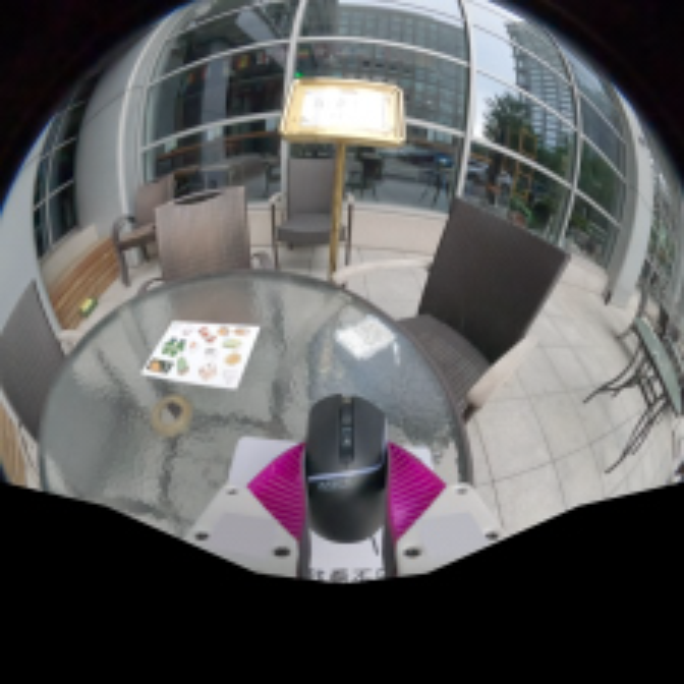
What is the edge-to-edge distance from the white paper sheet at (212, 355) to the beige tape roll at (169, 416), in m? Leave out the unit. 0.032
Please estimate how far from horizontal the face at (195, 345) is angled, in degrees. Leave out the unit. 0
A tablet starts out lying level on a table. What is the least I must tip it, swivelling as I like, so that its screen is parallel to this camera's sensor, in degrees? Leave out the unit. 47
